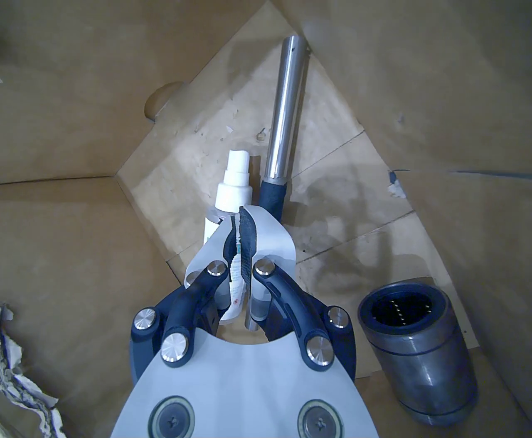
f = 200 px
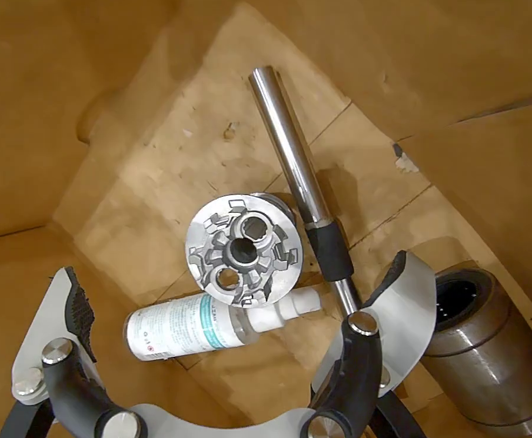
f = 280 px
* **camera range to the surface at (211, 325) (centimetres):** 17
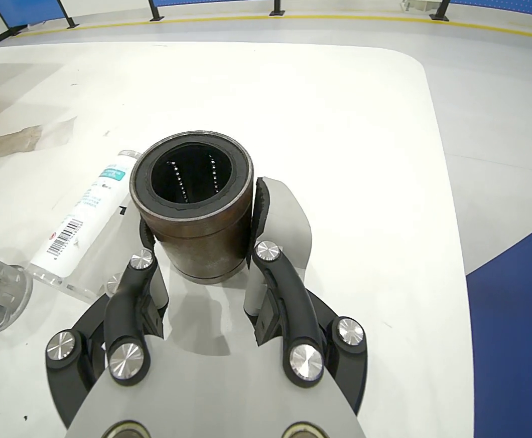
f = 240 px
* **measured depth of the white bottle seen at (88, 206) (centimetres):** 13
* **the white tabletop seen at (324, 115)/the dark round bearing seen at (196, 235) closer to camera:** dark round bearing
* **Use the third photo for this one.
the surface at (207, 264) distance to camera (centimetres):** 11
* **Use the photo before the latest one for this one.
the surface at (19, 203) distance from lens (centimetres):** 18
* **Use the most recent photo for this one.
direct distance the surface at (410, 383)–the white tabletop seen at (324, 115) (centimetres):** 20
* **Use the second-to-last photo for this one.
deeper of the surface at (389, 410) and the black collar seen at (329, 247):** black collar seen at (329, 247)
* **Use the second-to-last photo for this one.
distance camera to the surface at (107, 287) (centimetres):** 21
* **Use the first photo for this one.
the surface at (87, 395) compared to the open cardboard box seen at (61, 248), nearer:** surface at (87, 395)
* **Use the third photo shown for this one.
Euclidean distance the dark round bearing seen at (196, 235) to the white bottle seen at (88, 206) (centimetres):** 8
